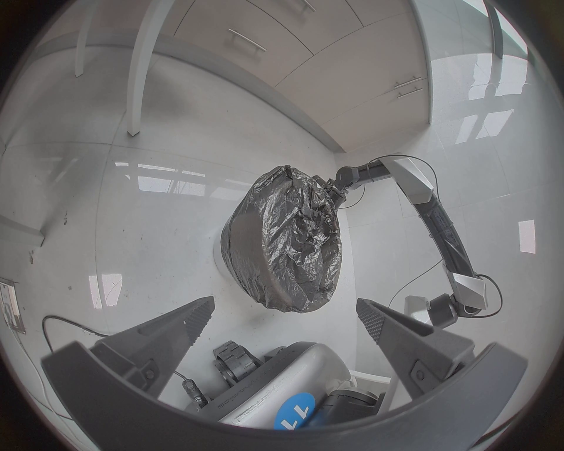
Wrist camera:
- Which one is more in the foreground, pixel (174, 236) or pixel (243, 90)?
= pixel (174, 236)
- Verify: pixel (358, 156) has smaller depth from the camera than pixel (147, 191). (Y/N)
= N
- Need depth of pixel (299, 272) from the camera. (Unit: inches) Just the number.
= 8.0
